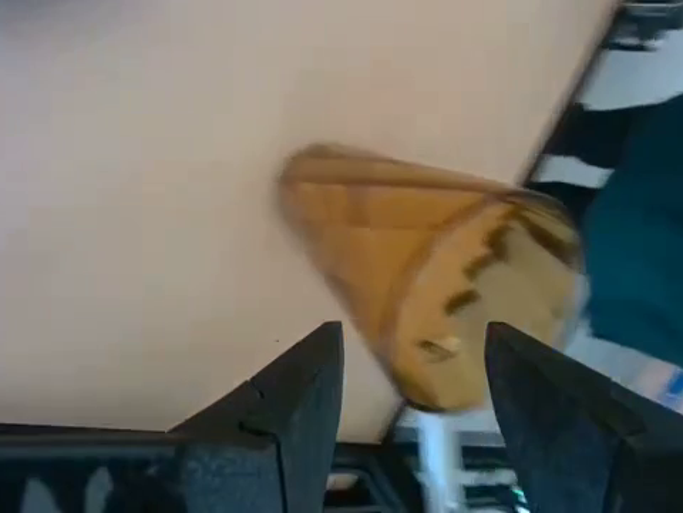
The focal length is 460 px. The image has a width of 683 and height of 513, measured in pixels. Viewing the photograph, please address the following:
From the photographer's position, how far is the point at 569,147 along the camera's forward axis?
37.8cm

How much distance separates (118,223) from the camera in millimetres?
269

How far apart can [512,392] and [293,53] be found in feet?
0.771

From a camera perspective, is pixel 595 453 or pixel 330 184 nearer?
pixel 595 453

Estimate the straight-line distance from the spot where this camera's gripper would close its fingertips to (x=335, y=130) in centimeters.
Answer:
21.1

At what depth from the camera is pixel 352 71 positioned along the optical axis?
11.06 inches

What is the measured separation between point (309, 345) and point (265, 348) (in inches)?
10.44

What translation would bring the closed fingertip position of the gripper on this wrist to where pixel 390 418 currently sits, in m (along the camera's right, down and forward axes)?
(0.029, 0.134, 0.327)

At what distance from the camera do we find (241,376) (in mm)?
348

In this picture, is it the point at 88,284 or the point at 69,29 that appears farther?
the point at 88,284

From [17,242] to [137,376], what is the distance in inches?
4.40

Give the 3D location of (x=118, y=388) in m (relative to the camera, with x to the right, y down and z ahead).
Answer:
(-0.147, 0.087, 0.314)

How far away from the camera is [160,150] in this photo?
10.26 inches

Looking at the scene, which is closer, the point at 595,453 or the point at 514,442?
the point at 595,453

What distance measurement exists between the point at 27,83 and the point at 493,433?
0.524 meters

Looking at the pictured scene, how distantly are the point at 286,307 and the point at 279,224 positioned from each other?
6.5 cm

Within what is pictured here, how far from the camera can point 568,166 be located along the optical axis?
15.24 inches

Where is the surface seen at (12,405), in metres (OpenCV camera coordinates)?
(-0.199, 0.090, 0.291)

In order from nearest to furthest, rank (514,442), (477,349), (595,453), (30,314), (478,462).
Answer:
1. (595,453)
2. (514,442)
3. (477,349)
4. (30,314)
5. (478,462)

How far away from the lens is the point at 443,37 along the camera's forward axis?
0.293 metres

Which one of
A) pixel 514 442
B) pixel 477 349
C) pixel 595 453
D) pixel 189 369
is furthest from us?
pixel 189 369

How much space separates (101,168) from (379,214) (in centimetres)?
15.9

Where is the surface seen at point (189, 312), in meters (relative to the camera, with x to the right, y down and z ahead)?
(-0.099, 0.037, 0.310)

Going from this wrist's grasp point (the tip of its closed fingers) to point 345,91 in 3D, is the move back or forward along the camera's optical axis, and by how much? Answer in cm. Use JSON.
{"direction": "forward", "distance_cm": 17.6}

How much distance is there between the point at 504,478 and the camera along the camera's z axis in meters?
0.557

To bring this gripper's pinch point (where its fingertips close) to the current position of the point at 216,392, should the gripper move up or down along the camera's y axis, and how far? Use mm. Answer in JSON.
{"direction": "down", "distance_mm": 80}

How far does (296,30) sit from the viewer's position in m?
0.259
